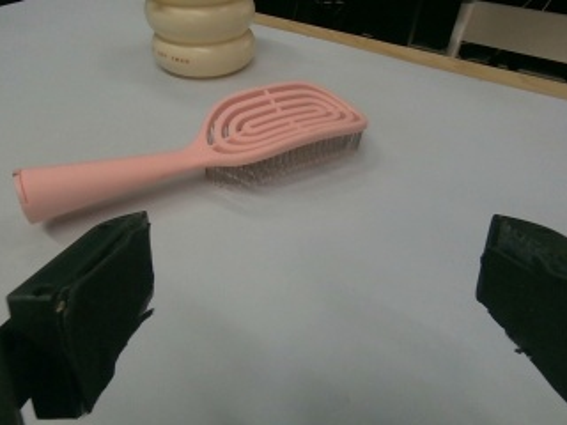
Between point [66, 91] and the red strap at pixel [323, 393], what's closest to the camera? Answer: I can't answer that: there isn't a red strap in the photo.
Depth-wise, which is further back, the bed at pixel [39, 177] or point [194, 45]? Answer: The camera can't see the bed from here.
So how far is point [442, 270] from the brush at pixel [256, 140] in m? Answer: Just about 0.130 meters.
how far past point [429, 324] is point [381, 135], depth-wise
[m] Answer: The gap is 0.120 meters.
